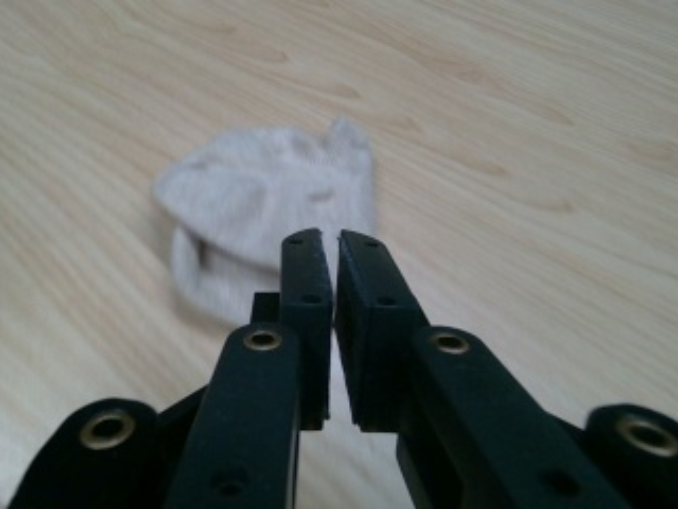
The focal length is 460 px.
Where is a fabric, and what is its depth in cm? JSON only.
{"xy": [272, 183], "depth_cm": 18.3}
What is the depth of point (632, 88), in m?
0.259
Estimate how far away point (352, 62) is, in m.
0.262
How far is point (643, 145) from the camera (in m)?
0.233
